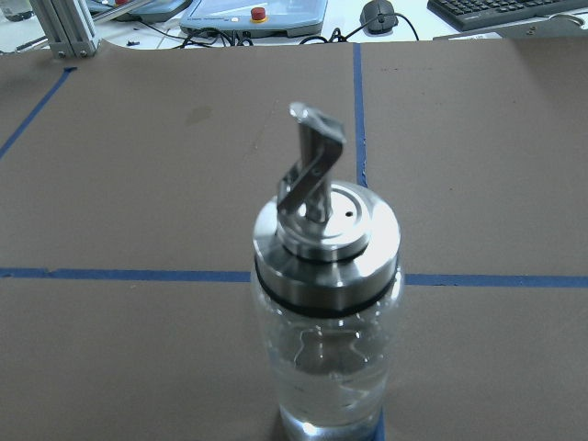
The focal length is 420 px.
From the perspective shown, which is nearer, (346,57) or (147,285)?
(147,285)

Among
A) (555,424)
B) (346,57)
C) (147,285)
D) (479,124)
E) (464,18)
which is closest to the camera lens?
(555,424)

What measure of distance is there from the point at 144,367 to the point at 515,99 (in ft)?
1.536

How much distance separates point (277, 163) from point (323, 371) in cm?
29.1

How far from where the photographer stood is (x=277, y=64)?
57.2 cm

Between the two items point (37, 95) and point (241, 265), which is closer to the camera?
point (241, 265)

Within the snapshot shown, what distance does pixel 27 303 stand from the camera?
0.333m

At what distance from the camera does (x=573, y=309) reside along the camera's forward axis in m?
0.302

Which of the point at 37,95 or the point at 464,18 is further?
the point at 464,18

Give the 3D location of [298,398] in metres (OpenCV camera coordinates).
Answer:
(0.001, 0.080, 0.188)

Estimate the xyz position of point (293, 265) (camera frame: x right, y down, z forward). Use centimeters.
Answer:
(0.0, 1.5, 13.6)

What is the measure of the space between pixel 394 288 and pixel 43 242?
0.343 metres

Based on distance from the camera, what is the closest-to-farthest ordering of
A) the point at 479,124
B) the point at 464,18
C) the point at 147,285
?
the point at 147,285
the point at 479,124
the point at 464,18

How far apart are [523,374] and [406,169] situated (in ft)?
0.681

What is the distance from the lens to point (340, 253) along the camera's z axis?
0.134 meters

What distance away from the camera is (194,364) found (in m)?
0.291

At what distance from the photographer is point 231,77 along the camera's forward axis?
0.554m

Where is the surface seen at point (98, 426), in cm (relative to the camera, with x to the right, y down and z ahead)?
(-12.3, 13.0, 26.6)

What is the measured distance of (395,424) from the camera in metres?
0.257

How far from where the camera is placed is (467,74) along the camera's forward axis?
0.524 metres

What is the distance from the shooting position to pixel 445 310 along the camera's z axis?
12.08 inches

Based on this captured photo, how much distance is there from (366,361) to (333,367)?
0.013m

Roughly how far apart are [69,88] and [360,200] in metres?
0.549
